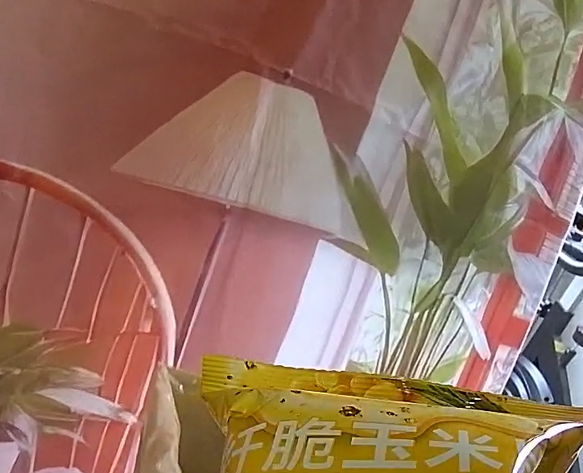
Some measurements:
If you stretched a string from the point at (51, 432) straight to the point at (9, 424), how long would it be?
=> Straight line: 1.7 in.
Report the depth value at the point at (228, 183).
=> It's about 20.7 in away.
Calculate the distance from the point at (79, 9) to the point at (228, 183).
=> Best guess: 7.9 in.
Of the point at (51, 432) and the point at (544, 272), which has the smaller depth?
=> The point at (51, 432) is in front.
Is the point at (204, 171) more than 31 in from where the picture was taken? Reply YES or NO.
=> NO
How far does the point at (79, 9) lie from the point of view of this shot?
=> Maybe 16.9 in.
From the camera, how far is the point at (9, 424)?
=> It's roughly 18.6 in from the lens.
Not the pixel distance, the real one: how far is the point at (204, 171) from the point at (544, 272)?
=> 19.2 in
